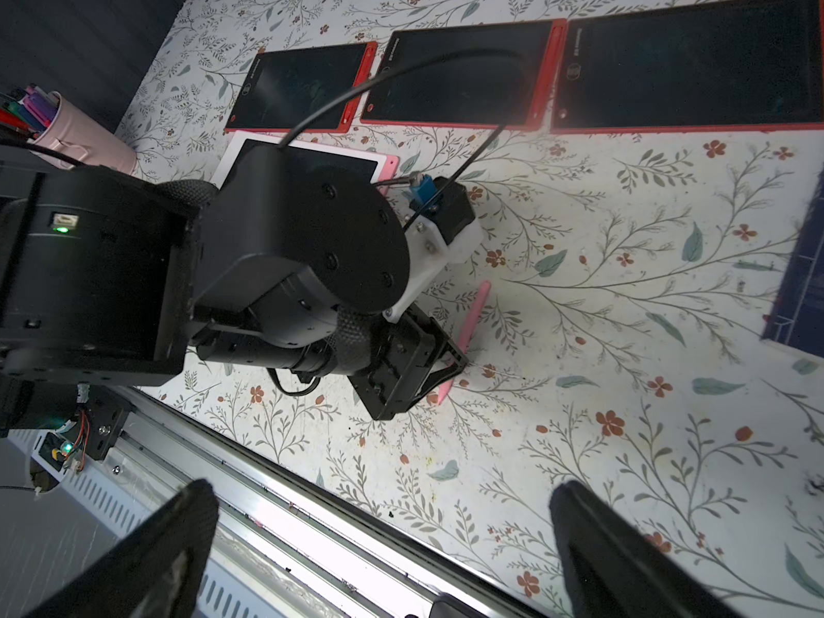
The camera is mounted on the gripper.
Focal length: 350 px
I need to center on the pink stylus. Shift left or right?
Confirmed: right.
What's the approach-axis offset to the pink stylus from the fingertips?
About 9.7 inches along the axis.
